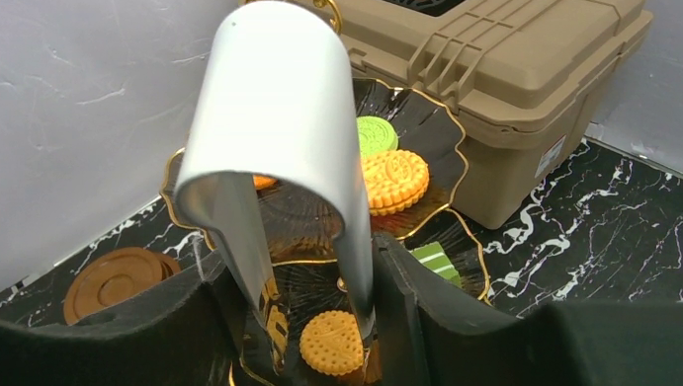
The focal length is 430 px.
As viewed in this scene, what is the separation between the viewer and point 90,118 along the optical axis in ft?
1.770

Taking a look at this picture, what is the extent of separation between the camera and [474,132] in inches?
14.92

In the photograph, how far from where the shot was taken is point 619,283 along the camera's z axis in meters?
0.440

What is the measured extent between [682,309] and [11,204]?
65.6 centimetres

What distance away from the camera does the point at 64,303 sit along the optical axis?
45.8cm

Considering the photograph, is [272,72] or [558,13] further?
[558,13]

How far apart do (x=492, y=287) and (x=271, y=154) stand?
0.428 metres

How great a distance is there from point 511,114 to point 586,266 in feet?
0.705

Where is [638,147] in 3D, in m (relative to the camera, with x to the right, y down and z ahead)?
(0.387, -0.059, 0.561)

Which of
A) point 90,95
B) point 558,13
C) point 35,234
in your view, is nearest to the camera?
point 558,13

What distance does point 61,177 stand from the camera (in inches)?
21.55

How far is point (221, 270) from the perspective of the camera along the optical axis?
10.9 centimetres

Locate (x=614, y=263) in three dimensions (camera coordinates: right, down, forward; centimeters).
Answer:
(29.0, 7.5, 45.7)

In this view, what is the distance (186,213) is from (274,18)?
0.150 ft

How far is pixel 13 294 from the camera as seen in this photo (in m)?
0.528

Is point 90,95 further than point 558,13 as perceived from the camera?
Yes

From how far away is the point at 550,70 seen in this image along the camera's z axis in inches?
13.67
